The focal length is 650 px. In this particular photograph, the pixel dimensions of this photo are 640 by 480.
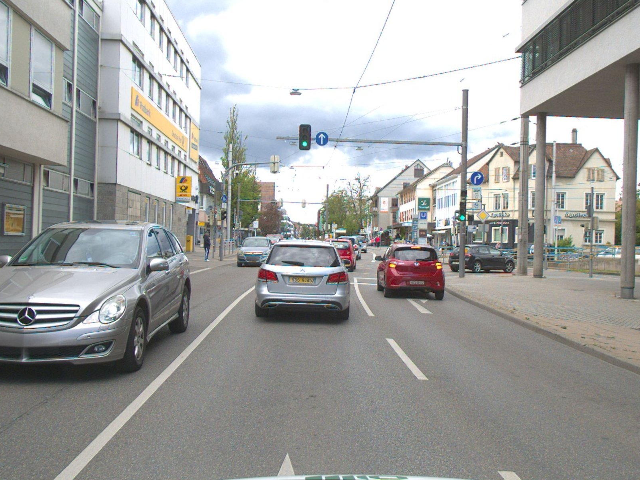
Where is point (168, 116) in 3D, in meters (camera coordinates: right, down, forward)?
(-9.70, -7.53, 41.32)

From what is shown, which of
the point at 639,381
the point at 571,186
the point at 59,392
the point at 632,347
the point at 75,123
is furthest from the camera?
the point at 571,186

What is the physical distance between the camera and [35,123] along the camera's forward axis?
20536mm

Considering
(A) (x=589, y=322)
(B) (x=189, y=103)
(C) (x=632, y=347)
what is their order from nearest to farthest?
1. (C) (x=632, y=347)
2. (A) (x=589, y=322)
3. (B) (x=189, y=103)

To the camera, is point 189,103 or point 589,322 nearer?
point 589,322

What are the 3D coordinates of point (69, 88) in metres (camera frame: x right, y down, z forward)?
(-10.33, -5.97, 26.65)

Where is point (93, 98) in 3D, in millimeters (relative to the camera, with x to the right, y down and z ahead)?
(-10230, -6094, 29118)

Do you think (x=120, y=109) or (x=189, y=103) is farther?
(x=189, y=103)

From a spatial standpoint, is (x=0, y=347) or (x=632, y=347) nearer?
(x=0, y=347)

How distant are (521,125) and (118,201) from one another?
19.5 m

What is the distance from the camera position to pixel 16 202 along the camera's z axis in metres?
21.4

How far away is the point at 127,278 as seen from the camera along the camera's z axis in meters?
7.74

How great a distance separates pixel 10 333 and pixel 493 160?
76.6 metres

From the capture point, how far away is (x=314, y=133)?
1083 inches

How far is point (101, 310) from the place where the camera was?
7119mm

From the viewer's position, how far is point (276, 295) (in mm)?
11382

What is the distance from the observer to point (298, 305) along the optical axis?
37.1 ft

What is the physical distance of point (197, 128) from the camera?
52328mm

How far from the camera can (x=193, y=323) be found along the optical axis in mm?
10848

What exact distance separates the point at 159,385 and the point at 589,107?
24120mm

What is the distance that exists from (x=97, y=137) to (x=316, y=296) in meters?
21.9

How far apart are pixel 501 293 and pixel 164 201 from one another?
26.6 metres

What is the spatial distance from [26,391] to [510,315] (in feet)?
33.2
